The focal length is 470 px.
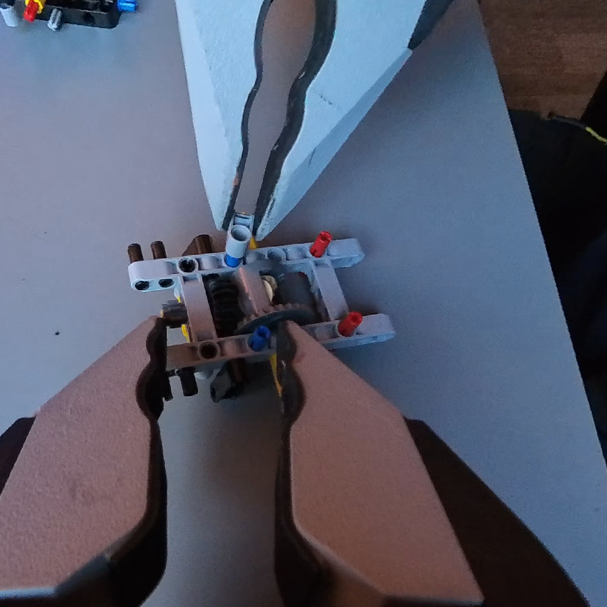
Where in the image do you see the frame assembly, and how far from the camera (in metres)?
(245, 300), 0.155 metres

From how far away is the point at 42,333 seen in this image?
0.16m

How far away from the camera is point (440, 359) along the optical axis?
183 mm

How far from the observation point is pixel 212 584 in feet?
0.44

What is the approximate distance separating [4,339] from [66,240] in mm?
47

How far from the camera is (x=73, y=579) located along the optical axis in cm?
5.5

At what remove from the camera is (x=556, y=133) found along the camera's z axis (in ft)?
1.24

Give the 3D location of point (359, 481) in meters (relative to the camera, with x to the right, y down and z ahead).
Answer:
(0.009, 0.031, 0.079)

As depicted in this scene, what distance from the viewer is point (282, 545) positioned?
0.07m

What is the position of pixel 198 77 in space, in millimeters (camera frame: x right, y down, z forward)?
(-30, -60, 134)

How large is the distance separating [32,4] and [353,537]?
24.8cm

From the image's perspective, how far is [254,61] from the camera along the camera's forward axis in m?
0.13

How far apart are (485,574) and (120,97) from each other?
0.23 metres

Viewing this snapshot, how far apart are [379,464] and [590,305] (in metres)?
0.20

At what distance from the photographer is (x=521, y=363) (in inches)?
7.36
